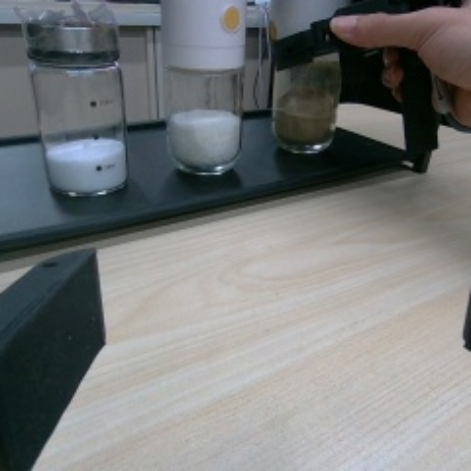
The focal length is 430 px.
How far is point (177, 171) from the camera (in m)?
0.346
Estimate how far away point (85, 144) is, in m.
0.275
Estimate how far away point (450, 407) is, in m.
0.162
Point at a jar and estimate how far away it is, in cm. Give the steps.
Pixel: (71, 40)
Edges: (36, 108), (122, 97)
Span in pixels = √((122 - 36)² + (108 - 97)²) = 87 px
Physical span ≈ 5.3 cm
Depth = focal length × physical span / span in pixels = 430 × 5.3 / 87 = 26.2 cm
